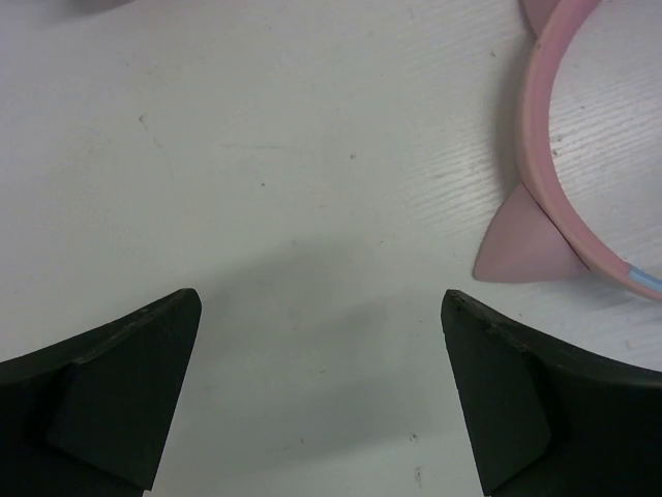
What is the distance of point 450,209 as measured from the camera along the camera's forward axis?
208mm

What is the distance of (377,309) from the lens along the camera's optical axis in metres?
0.22

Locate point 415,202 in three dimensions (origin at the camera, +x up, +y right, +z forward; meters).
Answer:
(0.027, 0.042, 0.211)

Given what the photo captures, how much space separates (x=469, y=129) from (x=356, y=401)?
6.10 inches

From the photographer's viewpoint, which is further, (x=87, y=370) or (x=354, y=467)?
(x=354, y=467)

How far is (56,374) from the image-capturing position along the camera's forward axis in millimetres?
75

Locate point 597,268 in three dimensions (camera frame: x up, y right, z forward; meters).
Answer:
(-0.007, 0.124, 0.189)

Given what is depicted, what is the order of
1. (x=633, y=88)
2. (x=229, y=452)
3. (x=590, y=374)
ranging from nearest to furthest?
(x=590, y=374) < (x=633, y=88) < (x=229, y=452)

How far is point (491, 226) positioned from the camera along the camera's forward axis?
0.20m

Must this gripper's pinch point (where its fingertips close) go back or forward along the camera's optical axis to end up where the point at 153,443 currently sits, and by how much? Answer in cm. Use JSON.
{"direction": "back", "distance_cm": 3.7}

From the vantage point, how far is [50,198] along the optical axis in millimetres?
243

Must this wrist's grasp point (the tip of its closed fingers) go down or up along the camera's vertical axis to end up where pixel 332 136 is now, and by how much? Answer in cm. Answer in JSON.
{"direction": "up", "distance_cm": 7.9}

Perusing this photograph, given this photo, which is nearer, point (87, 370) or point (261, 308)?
point (87, 370)

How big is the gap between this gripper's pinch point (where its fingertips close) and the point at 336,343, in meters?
0.08

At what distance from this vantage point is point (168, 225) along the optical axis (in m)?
0.23

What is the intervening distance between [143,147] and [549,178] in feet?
0.72

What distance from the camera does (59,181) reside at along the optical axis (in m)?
0.24

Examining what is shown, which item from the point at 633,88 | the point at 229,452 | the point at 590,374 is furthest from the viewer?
the point at 229,452

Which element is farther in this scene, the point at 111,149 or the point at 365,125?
the point at 111,149

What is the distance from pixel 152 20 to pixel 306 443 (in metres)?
0.26

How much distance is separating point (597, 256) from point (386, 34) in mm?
152

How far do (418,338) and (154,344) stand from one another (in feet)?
0.46

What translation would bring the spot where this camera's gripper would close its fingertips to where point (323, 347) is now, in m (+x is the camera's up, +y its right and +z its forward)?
(-0.035, 0.000, 0.072)

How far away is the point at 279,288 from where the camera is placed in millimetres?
224

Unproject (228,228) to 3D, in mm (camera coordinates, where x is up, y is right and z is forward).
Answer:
(14, -59, 227)

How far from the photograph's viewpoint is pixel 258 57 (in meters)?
0.22

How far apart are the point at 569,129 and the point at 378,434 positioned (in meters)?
0.18
